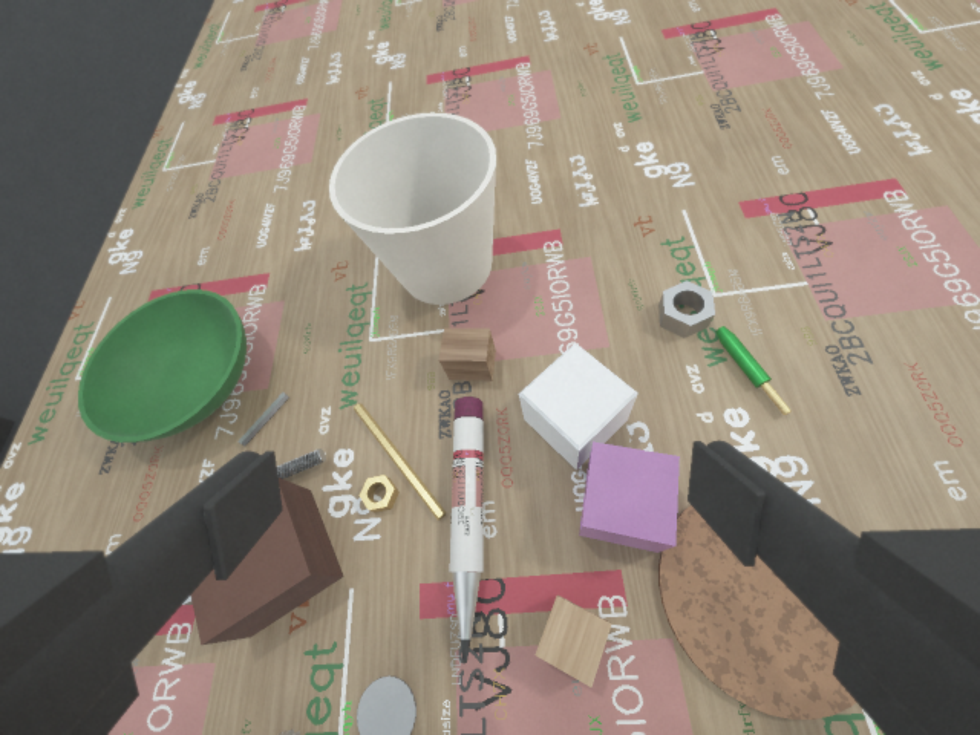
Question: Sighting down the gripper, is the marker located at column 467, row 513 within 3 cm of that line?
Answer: no

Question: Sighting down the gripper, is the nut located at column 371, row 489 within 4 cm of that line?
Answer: no

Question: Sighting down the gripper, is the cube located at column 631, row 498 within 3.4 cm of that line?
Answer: no

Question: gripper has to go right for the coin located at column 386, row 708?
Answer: no

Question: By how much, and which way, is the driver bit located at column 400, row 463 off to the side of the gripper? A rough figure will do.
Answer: left: 0.04 m

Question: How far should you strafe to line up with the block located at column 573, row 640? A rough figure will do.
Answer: right: 0.03 m

